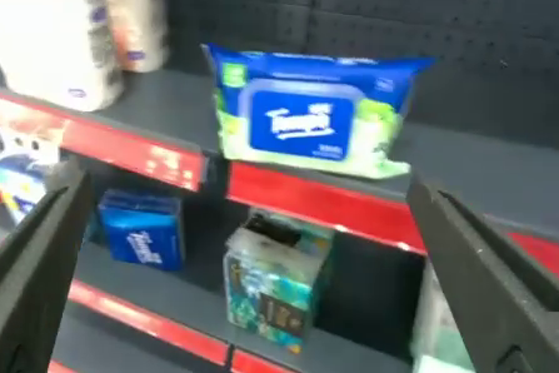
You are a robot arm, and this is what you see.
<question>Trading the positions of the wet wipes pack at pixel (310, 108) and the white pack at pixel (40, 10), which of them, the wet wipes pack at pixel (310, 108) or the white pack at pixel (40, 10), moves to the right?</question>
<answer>the white pack</answer>
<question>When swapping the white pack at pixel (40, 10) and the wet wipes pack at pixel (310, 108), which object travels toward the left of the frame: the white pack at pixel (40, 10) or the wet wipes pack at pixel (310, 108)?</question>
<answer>the wet wipes pack</answer>
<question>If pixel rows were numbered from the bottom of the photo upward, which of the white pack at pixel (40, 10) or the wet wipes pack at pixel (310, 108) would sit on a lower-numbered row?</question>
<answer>the wet wipes pack</answer>
